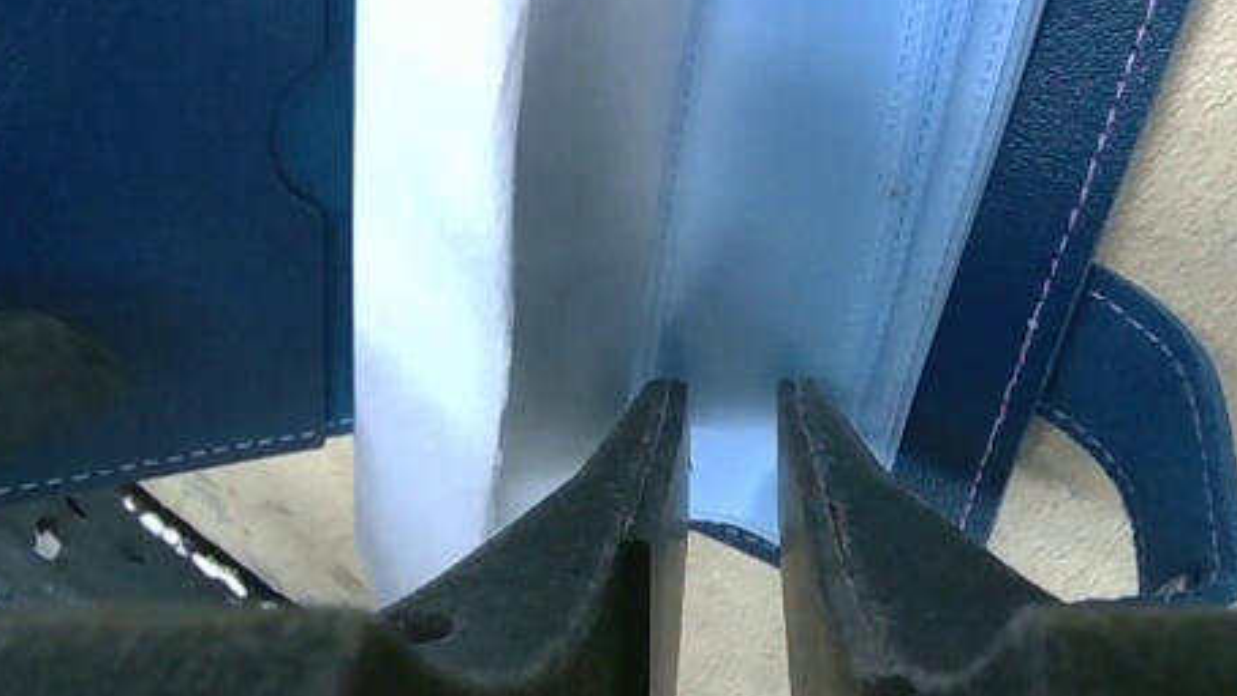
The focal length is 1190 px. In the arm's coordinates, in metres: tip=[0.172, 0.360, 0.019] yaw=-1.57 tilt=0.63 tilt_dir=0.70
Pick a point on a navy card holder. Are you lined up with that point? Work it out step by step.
Navy card holder: at (6, 17)
Going straight down, the gripper lands at: (736, 397)
Gap right in the picture ≈ -0.065 m
Gap up in the picture ≈ 0.051 m
Picture right, in the arm's axes = (cos(yaw), sin(yaw)) = (cos(-1.57), sin(-1.57)) = (0.001, -1.000)
Picture up, in the arm's axes = (-sin(yaw), cos(yaw)) = (1.000, 0.001)
Move = gap right × picture right + gap up × picture up = -0.065 × (0.001, -1.000) + 0.051 × (1.000, 0.001) = (0.051, 0.065) m
New position = tip + move = (0.172, 0.360) + (0.051, 0.065) = (0.223, 0.425) m
Distance to move = √(0.051² + 0.065²) = 0.083 m
Lined up (within 0.02 m)? 0.083 ≥ 0.02, so no
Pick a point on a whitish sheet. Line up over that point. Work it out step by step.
Whitish sheet: at (428, 235)
Going straight down, the gripper lands at: (736, 397)
Gap right in the picture ≈ -0.020 m
Gap up in the picture ≈ 0.030 m
Picture right, in the arm's axes = (cos(yaw), sin(yaw)) = (cos(-1.57), sin(-1.57)) = (0.001, -1.000)
Picture up, in the arm's axes = (-sin(yaw), cos(yaw)) = (1.000, 0.001)
Move = gap right × picture right + gap up × picture up = -0.020 × (0.001, -1.000) + 0.030 × (1.000, 0.001) = (0.030, 0.020) m
New position = tip + move = (0.172, 0.360) + (0.030, 0.020) = (0.202, 0.380) m
Distance to move = √(0.030² + 0.020²) = 0.036 m
Lined up to begin with (within 0.02 m)? 0.036 ≥ 0.02, so no
